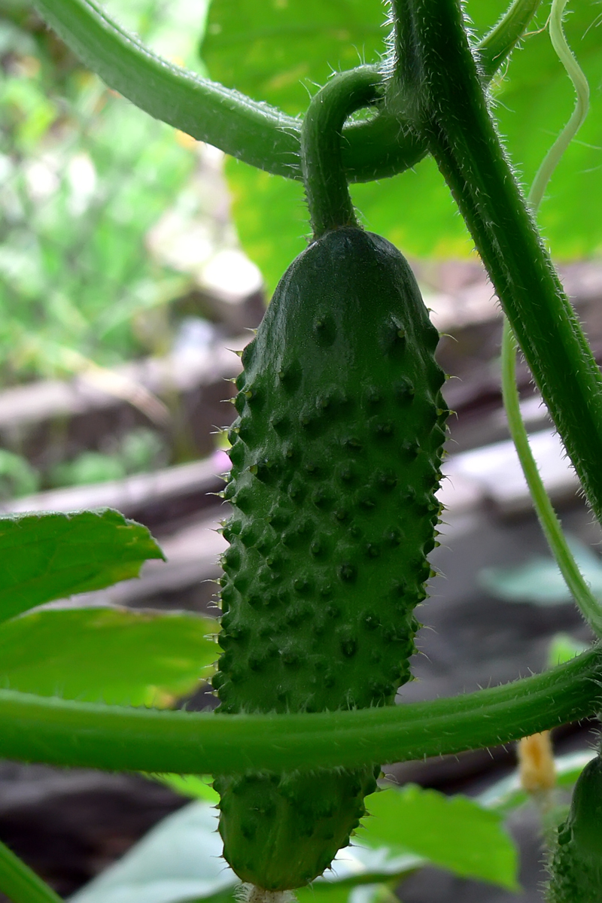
<question>Find the depth of point (130,649). Give it in centimetres.</question>
<answer>About 27.6 centimeters</answer>
<question>Taking 32 centimeters as the threshold, is the green cucumber at (326,529) beyond it from the camera?</question>
<answer>No</answer>
<question>Tell me the distance from the viewpoint to the curved stem at (329,145). Give it in centimetres.</question>
<answer>About 19.6 centimeters</answer>
<question>Which sits in front relative to the camera, point (264,485) or point (124,760)?</question>
<answer>Point (124,760)</answer>
<question>What's the camera depth reading for point (186,764) in centimetres?</question>
<answer>About 17.1 centimeters</answer>
<question>What's the length of the vector from the green cucumber at (326,529) to the curved stem at (329,145) in centimetres?</question>
<answer>About 5.6 centimeters</answer>
